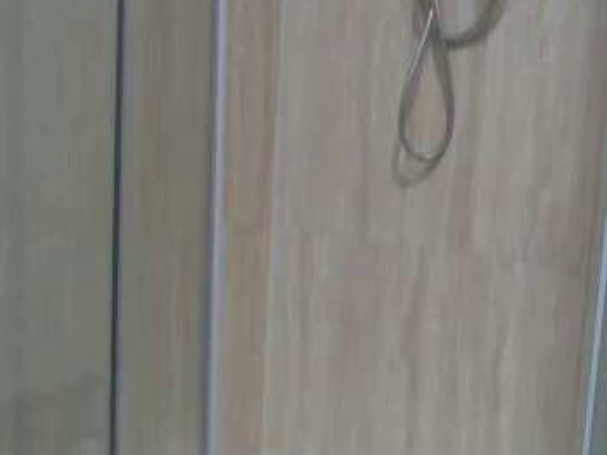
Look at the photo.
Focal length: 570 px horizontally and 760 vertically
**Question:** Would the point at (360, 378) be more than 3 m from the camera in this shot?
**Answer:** No

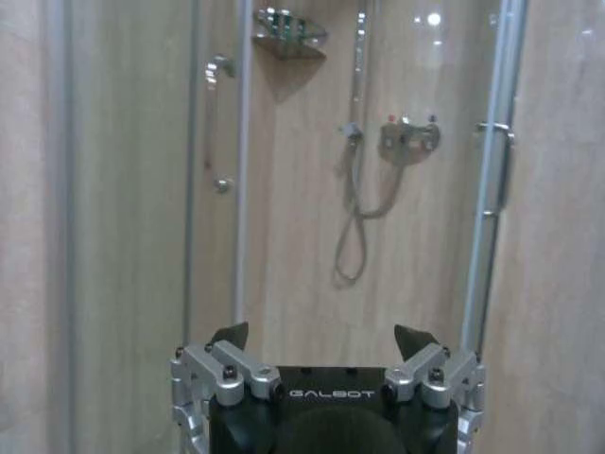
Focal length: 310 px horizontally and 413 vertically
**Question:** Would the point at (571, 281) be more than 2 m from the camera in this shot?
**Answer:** No

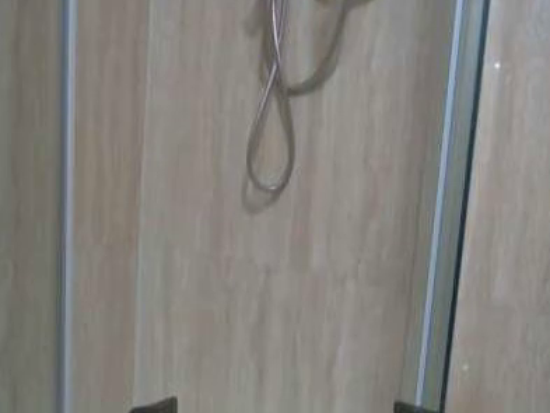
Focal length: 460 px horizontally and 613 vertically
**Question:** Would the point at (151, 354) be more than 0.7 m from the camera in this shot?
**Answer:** Yes

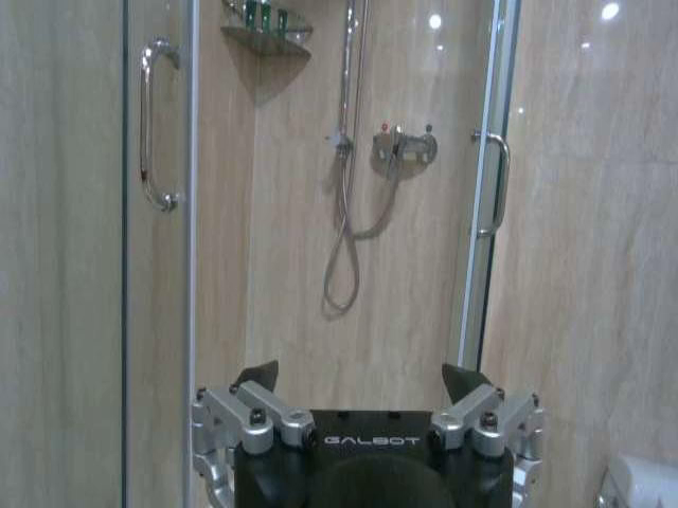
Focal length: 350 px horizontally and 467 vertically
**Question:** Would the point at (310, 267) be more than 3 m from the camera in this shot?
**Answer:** No

